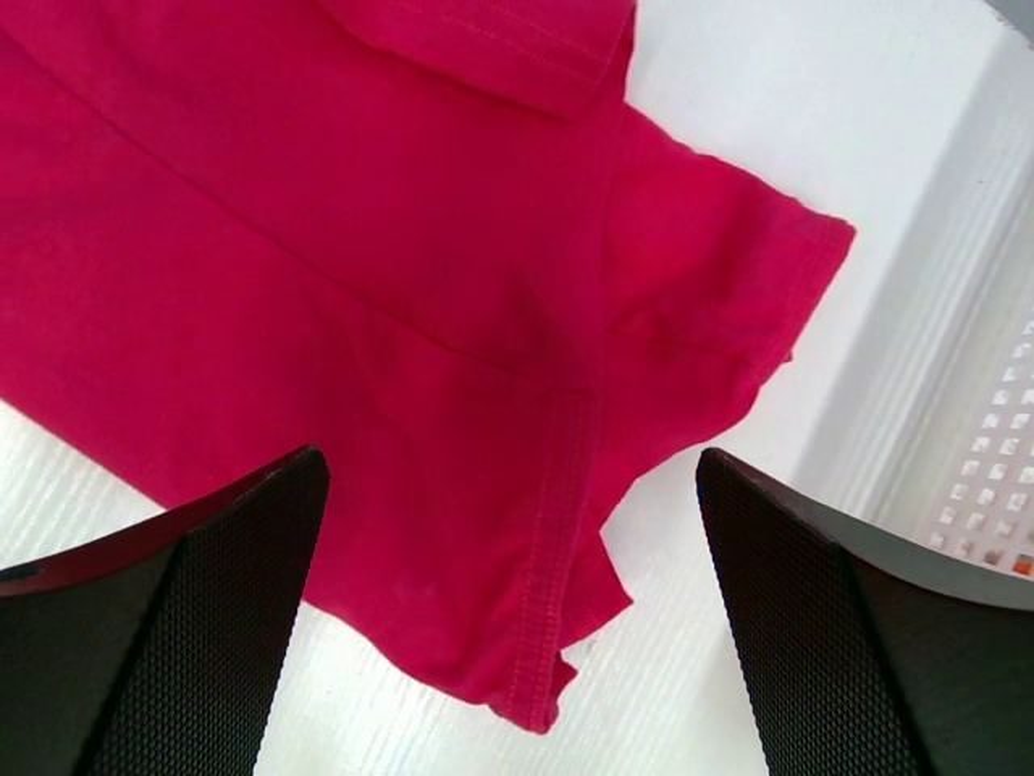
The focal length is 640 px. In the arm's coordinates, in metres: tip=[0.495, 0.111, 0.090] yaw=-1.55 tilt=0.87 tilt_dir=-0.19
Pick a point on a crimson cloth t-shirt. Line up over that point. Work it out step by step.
Crimson cloth t-shirt: at (390, 233)
Spot straight below the gripper: (469, 438)
Error right in the picture ≈ -0.025 m
Error up in the picture ≈ 0.065 m
Picture right, in the arm's axes = (cos(yaw), sin(yaw)) = (cos(-1.55), sin(-1.55)) = (0.021, -1.000)
Picture up, in the arm's axes = (-sin(yaw), cos(yaw)) = (1.000, 0.021)
Move = error right × picture right + error up × picture up = -0.025 × (0.021, -1.000) + 0.065 × (1.000, 0.021) = (0.064, 0.026) m
Goal = tip + move = (0.495, 0.111) + (0.064, 0.026) = (0.559, 0.137) m
Length of the move = √(0.064² + 0.026²) = 0.069 m
Already lined up (within 0.02 m)? 0.069 ≥ 0.02, so no
